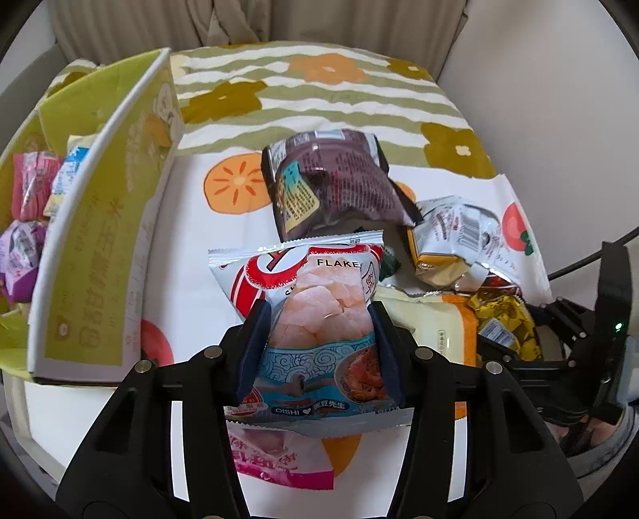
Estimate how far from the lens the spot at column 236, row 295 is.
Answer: Maybe 5 inches.
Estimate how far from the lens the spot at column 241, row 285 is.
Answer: Maybe 5 inches.
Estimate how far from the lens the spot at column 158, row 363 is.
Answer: Maybe 6 inches.
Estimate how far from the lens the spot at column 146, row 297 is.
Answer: Maybe 7 inches.
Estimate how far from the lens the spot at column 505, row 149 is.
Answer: Maybe 26 inches.
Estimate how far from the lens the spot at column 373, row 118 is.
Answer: Maybe 24 inches.
